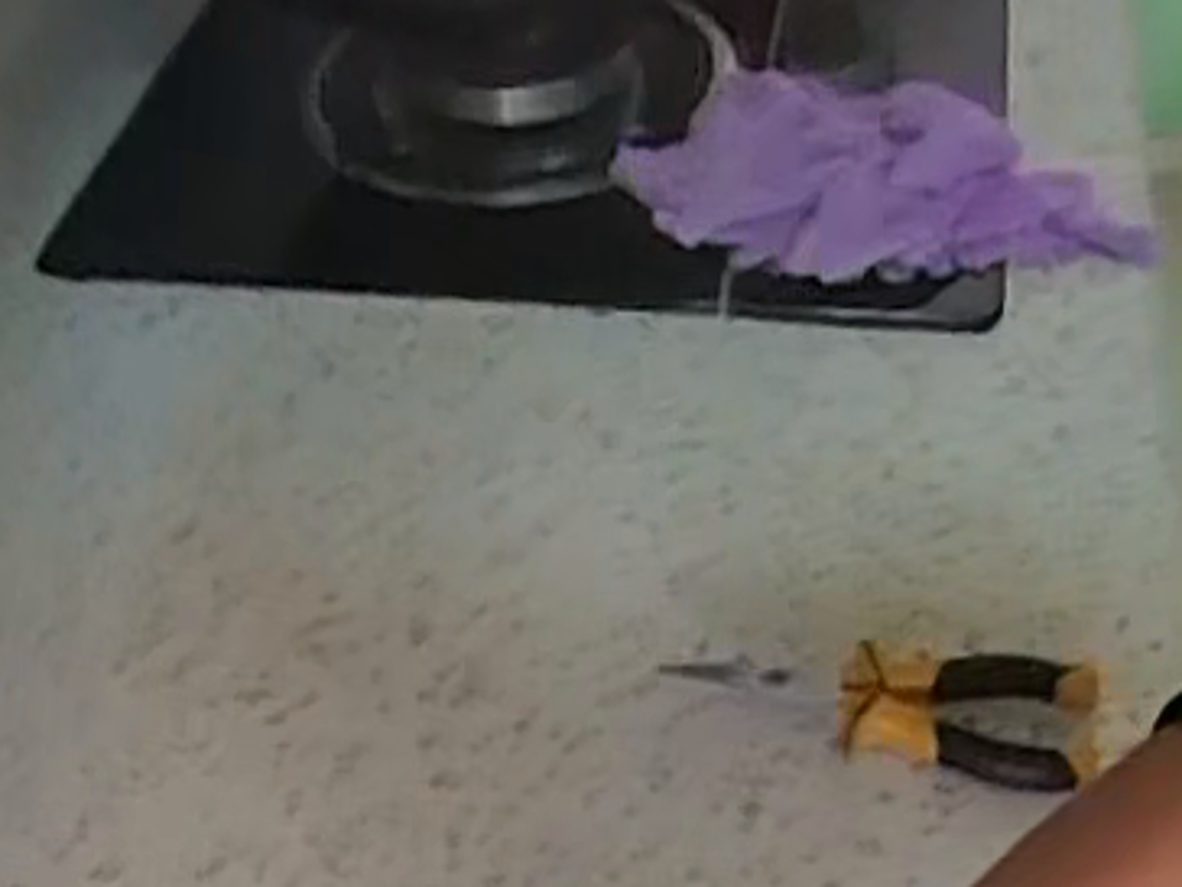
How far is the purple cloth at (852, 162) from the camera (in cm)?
87.8
